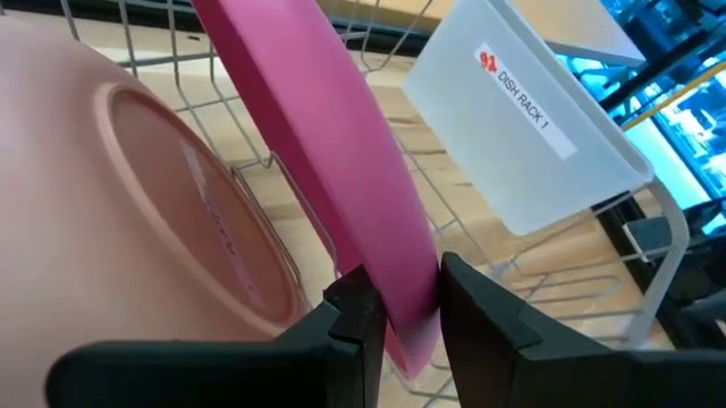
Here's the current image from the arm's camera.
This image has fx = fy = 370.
> closest to cam between the spot at (270, 41) and the spot at (597, 119)?
The spot at (270, 41).
> farther from camera: the spot at (524, 117) or the spot at (352, 295)?
The spot at (524, 117).
> The spot at (322, 142) is how far from the camera? No need to be exact.
7 centimeters.
> I need to know which is nearer the camera, the spot at (445, 360) or the spot at (366, 313).
The spot at (366, 313).
> what is distance between the spot at (352, 295) and the spot at (524, 117)
No need to be exact.
25 centimeters.
